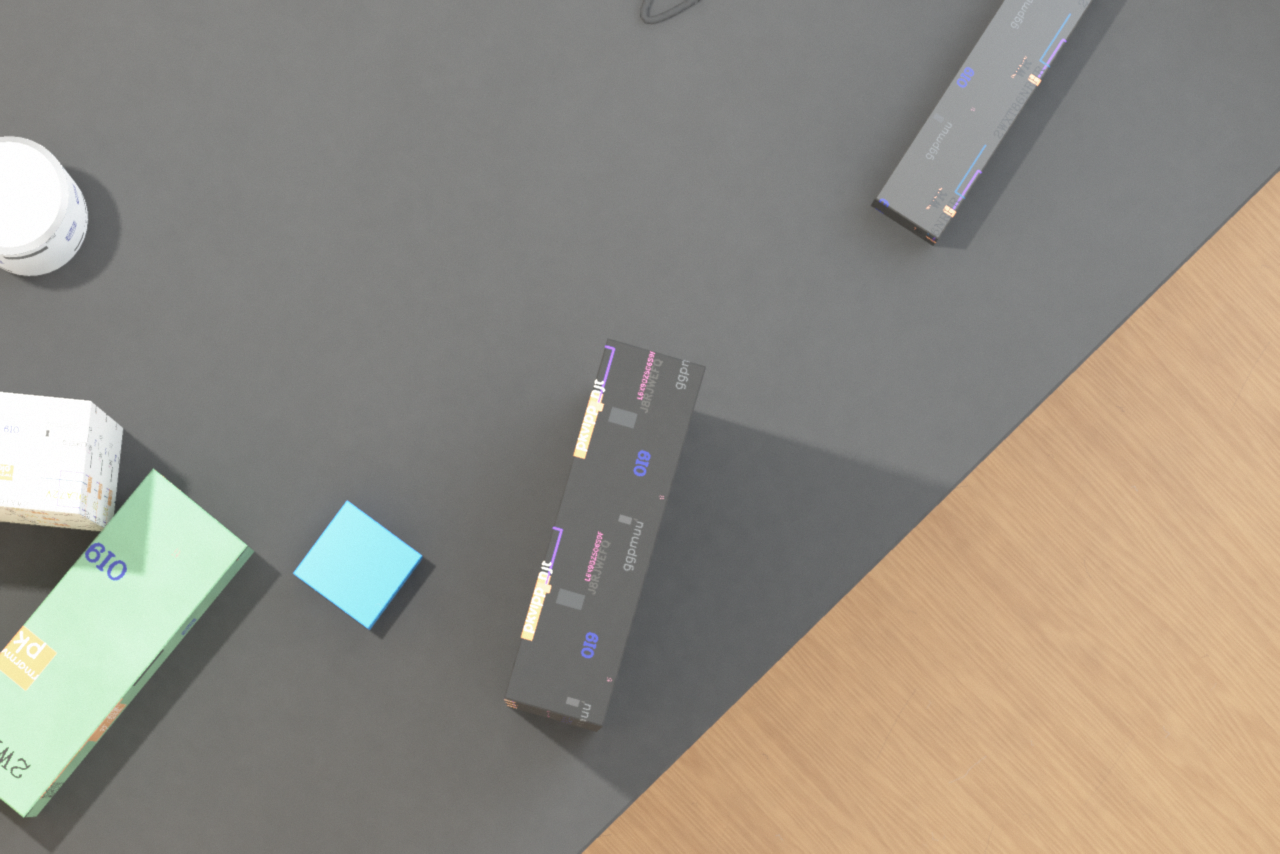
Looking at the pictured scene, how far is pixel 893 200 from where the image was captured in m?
2.783

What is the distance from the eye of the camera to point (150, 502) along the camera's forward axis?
2.730 metres

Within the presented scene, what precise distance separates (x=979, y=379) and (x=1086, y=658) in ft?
2.227

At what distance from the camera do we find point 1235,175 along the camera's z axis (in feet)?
9.271

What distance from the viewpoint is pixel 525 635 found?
2.503m

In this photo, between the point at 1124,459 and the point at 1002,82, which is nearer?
the point at 1002,82

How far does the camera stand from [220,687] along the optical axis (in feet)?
9.162

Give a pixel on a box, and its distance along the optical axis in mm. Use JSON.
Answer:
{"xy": [106, 635], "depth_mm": 2725}

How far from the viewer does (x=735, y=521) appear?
2.805m

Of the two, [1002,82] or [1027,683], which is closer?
[1002,82]

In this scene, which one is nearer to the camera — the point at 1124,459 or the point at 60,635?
the point at 60,635

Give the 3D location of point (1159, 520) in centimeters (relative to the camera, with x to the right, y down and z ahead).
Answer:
(37.0, 6.7, 346.2)

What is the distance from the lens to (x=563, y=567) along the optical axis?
98.67 inches

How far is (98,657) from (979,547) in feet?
3.004

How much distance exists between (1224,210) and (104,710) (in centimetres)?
70.8

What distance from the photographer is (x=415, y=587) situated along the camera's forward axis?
110.20 inches

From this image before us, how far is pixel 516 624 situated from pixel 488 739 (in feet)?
0.223

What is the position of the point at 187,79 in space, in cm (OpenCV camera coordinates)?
(-26.2, -20.1, 281.8)
